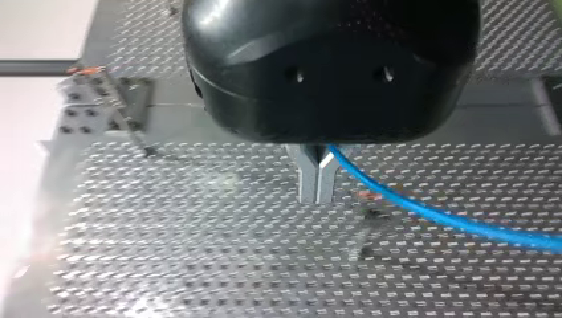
Compared with the point at (162, 251), the point at (501, 25) is farther from the lens by 16.4 cm.
Compared with the point at (337, 278), the point at (27, 24) is farther from the lens by 25.8 cm.
In this image, the depth of the point at (106, 111) is roughly 59.1 cm.
In camera coordinates, the point at (272, 190) has a depth of 52.8 cm.
The actual distance between the point at (265, 163) and the point at (272, 190) is close to 4.1 cm.
Between the point at (501, 25) and the point at (106, 111), the distance is 63.5 cm.
In camera coordinates, the point at (265, 163) has a depth of 54.7 cm.
